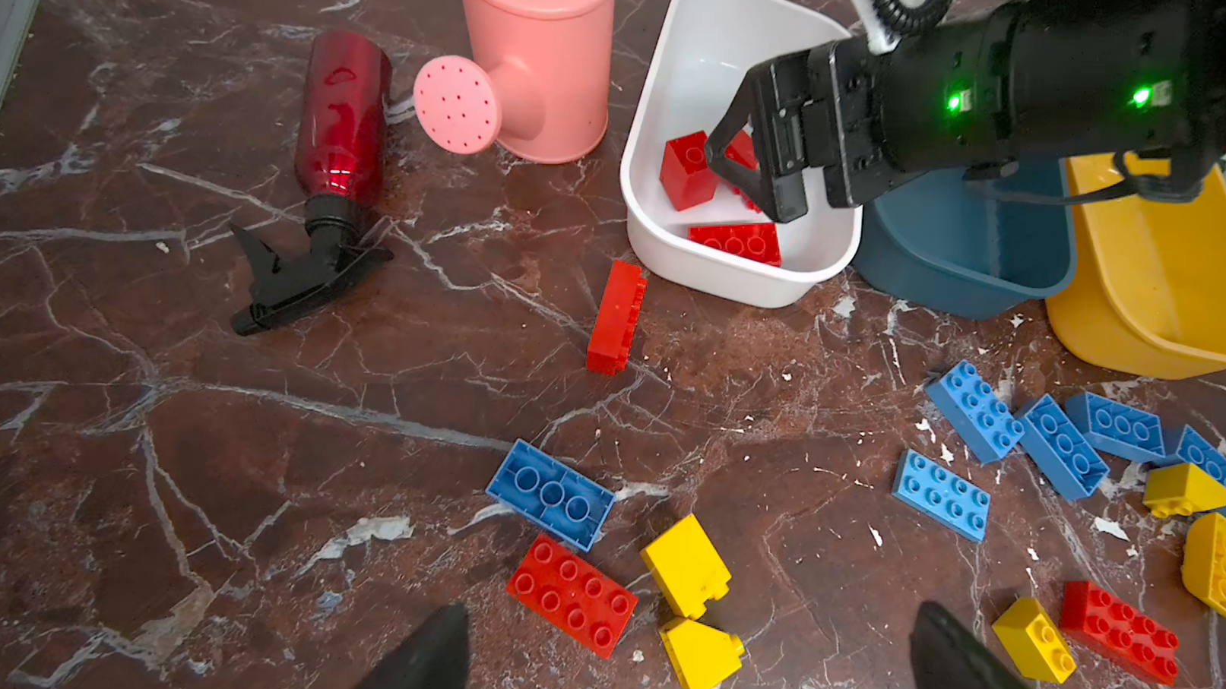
Question: If the image were rotated by 180 degrees, would the red spray bottle located at (350, 69) lie to the left or right of the red lego located at (557, 585)? Format: JSON
Answer: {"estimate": "right"}

Question: Pushing the red spray bottle located at (350, 69) from its right side in the image, would it travel toward the edge or the middle of the photo? Format: JSON
Answer: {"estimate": "the edge"}

